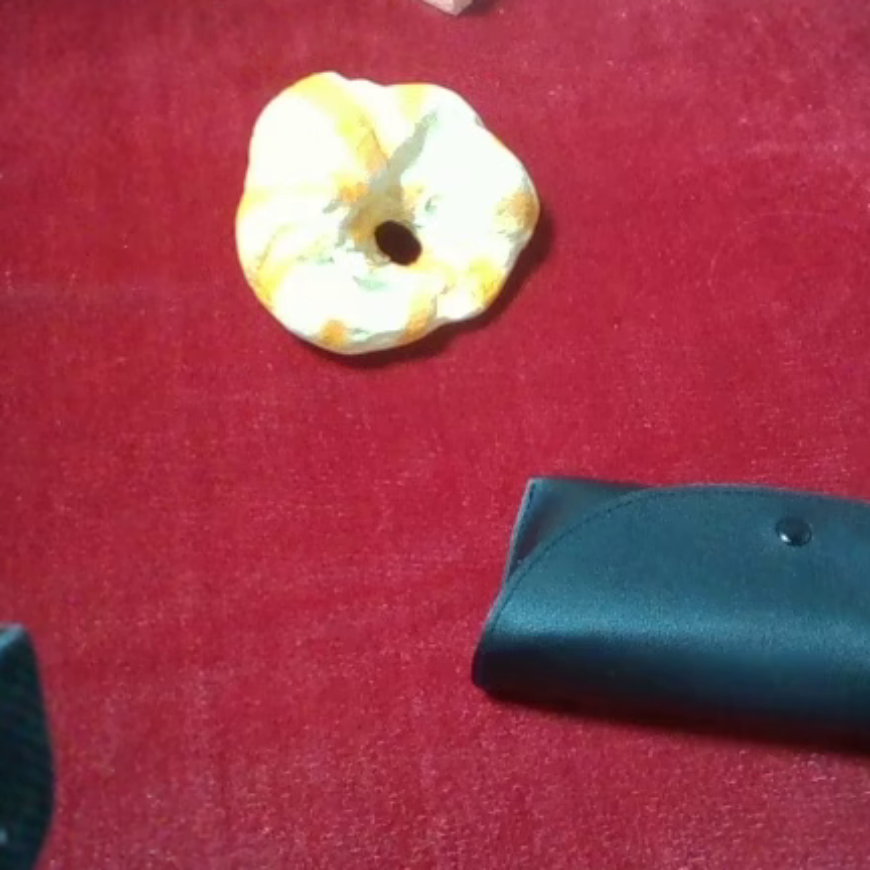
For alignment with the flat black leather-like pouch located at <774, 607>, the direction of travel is right.
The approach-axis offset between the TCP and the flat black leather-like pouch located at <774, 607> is 0.183 meters.
